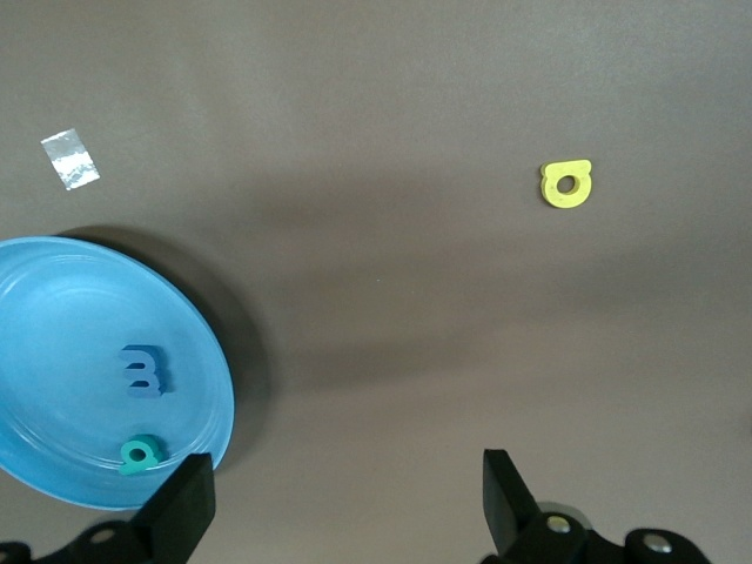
(1) Before grasping the blue plate near (79, 302), does the gripper need to go left?
Solution: yes
(2) How much does the wrist need to advance for the fingertips to be even with the blue plate near (79, 302) (cm)?
Solution: Approximately 13.0cm.
(3) Gripper vs the blue plate near (79, 302) in the camera picture: move up or move down to point straight at it?
Solution: The gripper should go up.
